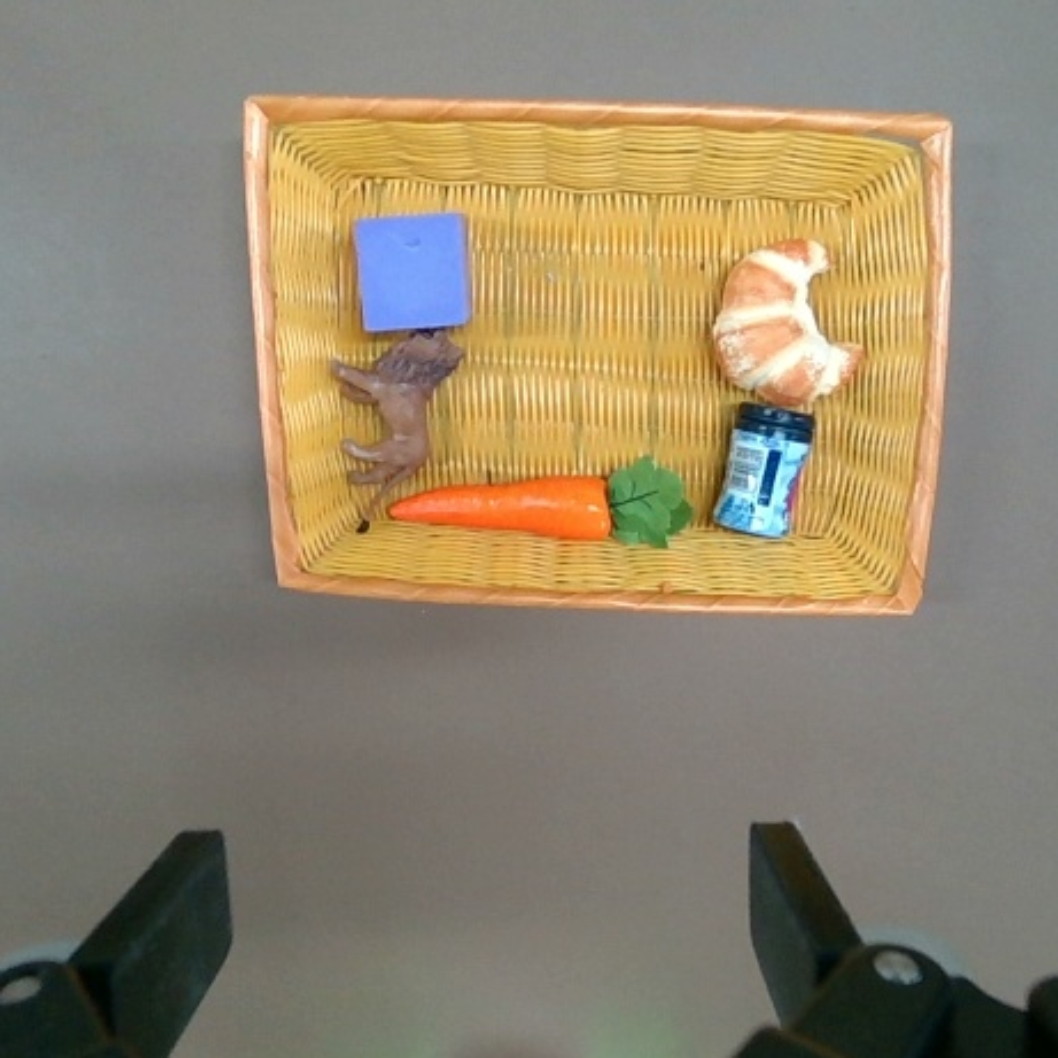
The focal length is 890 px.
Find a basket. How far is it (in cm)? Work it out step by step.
Location: (616, 214)
Edge pixels: (259, 346), (945, 365)
Apparent size = √((945 - 259)² + (365 - 346)²) = 686 px
Real size ≈ 39.1 cm
Distance = focal length × real size / apparent size = 890 × 39.1 / 686 = 50.7 cm
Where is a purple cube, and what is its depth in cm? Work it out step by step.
Location: (411, 258)
Edge pixels: (409, 217), (416, 327)
Apparent size = √((416 - 409)² + (327 - 217)²) = 110 px
Real size ≈ 6.1 cm
Distance = focal length × real size / apparent size = 890 × 6.1 / 110 = 49.4 cm
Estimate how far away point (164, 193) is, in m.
0.554
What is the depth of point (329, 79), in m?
0.541
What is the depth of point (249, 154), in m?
0.484
